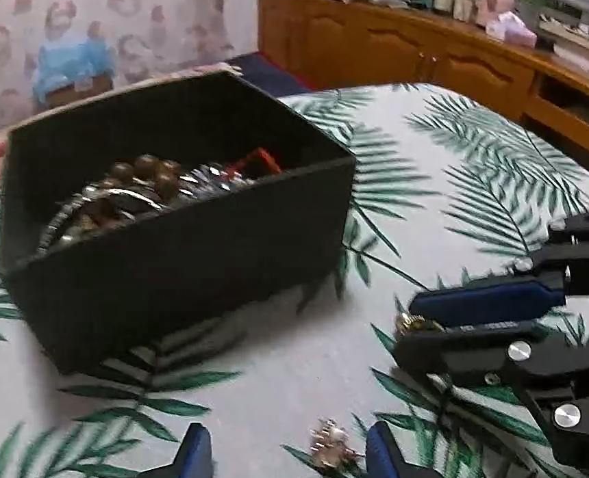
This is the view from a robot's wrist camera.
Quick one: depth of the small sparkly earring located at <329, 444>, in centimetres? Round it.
approximately 12 cm
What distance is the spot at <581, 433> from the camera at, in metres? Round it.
approximately 0.07 m
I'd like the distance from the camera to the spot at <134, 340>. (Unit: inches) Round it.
approximately 6 in
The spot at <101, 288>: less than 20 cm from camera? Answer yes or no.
yes
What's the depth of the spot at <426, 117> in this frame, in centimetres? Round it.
approximately 34 cm
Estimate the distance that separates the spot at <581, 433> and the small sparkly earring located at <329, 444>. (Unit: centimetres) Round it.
approximately 8 cm
